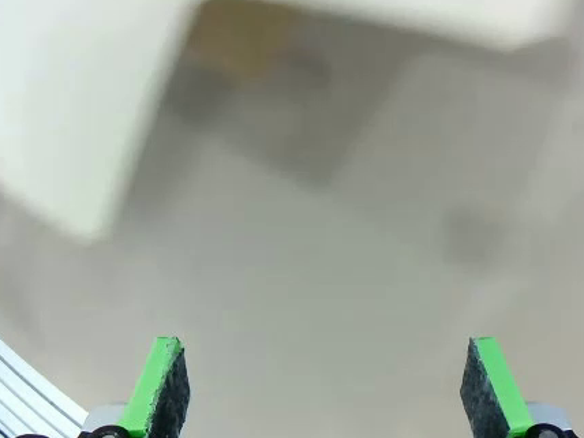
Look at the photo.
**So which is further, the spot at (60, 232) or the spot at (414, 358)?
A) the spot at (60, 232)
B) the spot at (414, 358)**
A

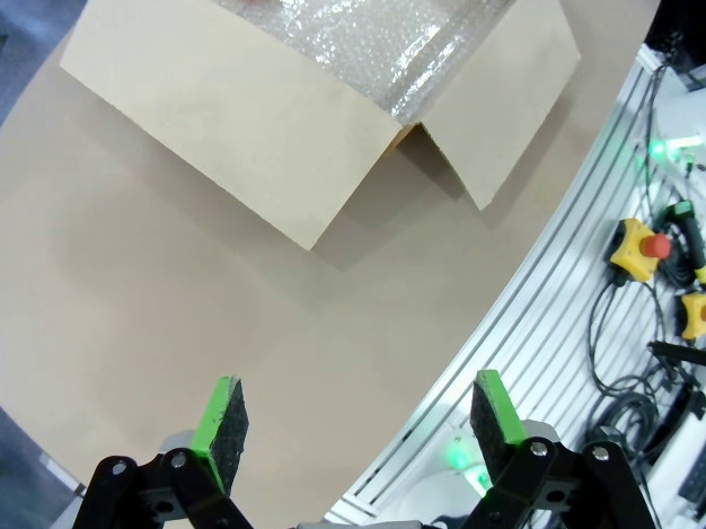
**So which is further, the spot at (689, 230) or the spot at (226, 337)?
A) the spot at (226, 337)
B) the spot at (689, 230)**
B

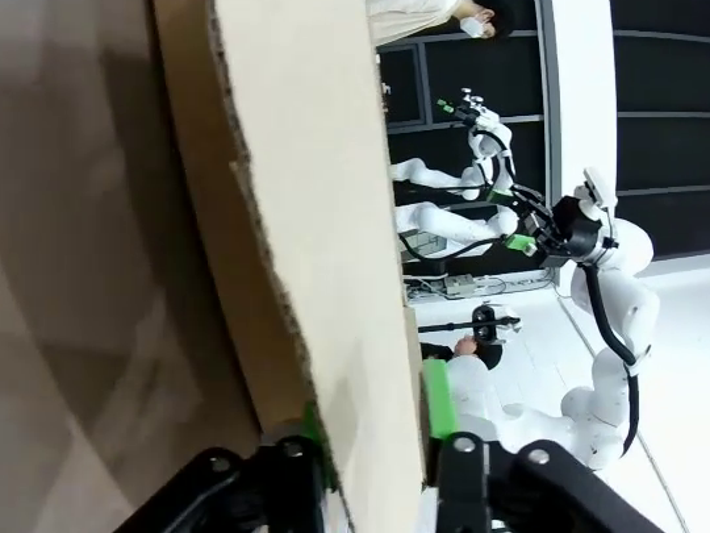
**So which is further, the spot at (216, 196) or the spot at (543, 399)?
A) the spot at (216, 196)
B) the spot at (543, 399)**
B

